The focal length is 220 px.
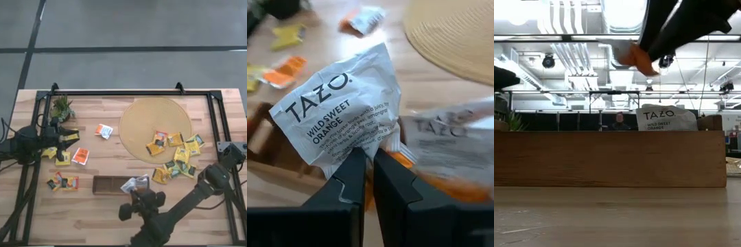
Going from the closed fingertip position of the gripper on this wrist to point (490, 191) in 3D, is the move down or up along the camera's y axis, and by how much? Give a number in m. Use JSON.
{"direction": "down", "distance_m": 0.030}

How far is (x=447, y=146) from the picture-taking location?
0.162 m

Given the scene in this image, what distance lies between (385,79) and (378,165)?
0.044 meters

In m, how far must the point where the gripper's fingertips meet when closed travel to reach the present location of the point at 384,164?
0.024

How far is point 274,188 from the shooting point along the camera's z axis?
0.251 m

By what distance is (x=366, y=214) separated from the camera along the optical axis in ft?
0.683

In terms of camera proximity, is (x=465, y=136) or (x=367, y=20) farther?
(x=367, y=20)

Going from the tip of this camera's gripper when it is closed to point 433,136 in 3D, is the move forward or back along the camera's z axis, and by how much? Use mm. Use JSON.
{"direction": "forward", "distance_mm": 53}

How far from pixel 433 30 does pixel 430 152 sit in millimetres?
224

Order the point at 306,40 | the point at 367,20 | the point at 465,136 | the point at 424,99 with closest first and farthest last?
the point at 465,136
the point at 424,99
the point at 367,20
the point at 306,40

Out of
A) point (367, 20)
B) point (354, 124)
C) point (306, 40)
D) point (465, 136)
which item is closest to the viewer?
point (354, 124)

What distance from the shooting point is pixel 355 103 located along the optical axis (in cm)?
9.8

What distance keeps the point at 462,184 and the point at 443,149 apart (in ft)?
0.102

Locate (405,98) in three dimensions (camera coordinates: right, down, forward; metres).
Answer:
(0.041, -0.030, 0.273)

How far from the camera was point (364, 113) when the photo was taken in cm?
9.9

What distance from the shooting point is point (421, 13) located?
1.171 ft

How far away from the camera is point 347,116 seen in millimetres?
99

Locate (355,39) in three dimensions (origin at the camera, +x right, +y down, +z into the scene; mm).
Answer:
(-25, -141, 371)

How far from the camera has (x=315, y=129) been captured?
0.337 ft

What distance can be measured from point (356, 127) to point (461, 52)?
23.7 centimetres

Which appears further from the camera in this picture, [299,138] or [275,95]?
[275,95]

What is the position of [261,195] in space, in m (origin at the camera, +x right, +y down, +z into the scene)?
(-0.127, 0.084, 0.251)

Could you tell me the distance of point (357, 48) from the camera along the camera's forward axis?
0.356 m

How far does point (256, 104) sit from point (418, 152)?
286mm

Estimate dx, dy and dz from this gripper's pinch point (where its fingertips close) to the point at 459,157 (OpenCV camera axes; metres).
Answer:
(0.062, 0.006, 0.053)

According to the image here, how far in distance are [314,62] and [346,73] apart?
28.9cm

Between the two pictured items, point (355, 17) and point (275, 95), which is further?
point (355, 17)
